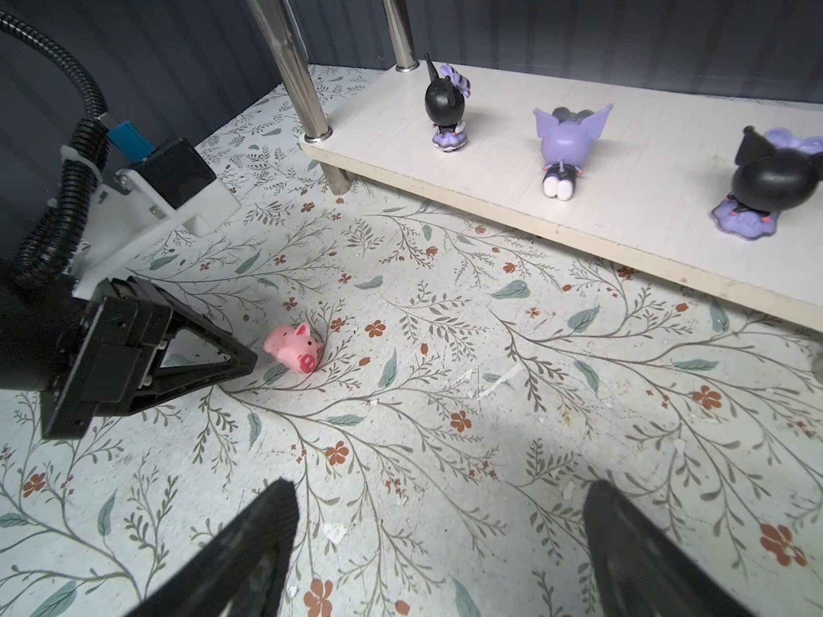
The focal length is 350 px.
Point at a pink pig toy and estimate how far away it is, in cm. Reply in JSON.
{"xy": [296, 350], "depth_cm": 26.1}
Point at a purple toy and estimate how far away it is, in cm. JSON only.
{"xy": [570, 131], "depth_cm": 24.3}
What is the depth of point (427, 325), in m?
0.291
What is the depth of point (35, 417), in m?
0.294
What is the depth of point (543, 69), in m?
0.530
